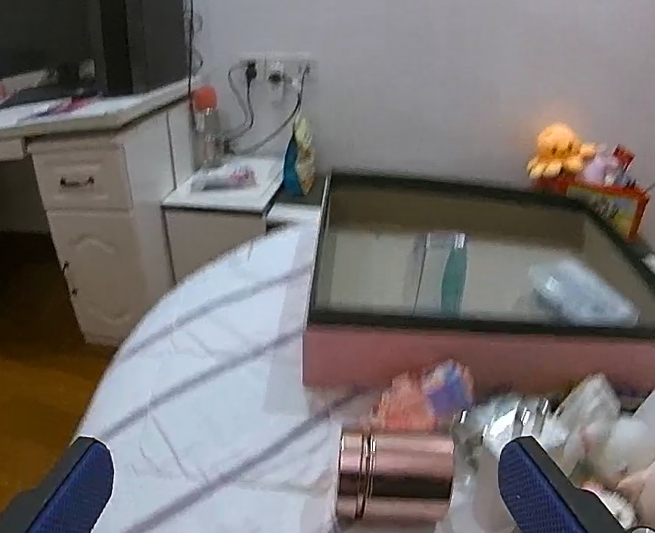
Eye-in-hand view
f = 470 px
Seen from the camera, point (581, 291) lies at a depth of 32.8 cm.
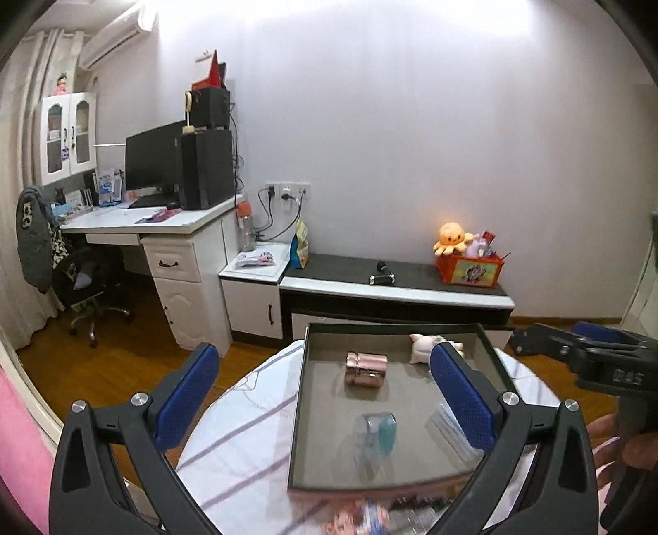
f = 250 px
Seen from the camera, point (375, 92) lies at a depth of 103.2 cm.
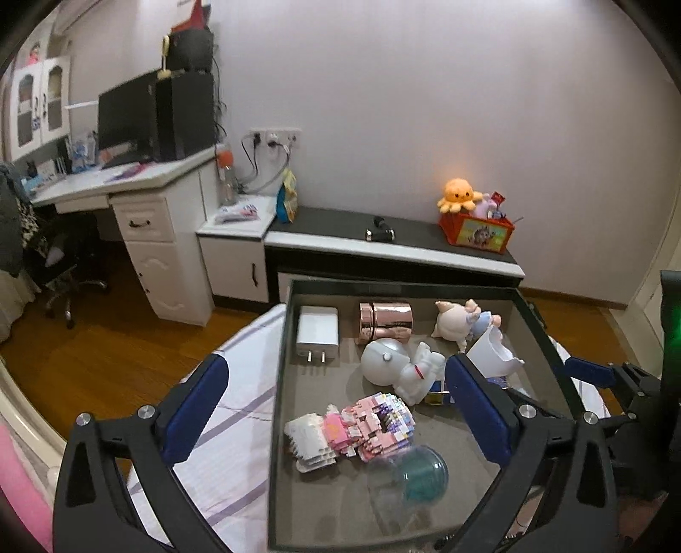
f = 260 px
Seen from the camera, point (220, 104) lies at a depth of 96.8 cm.
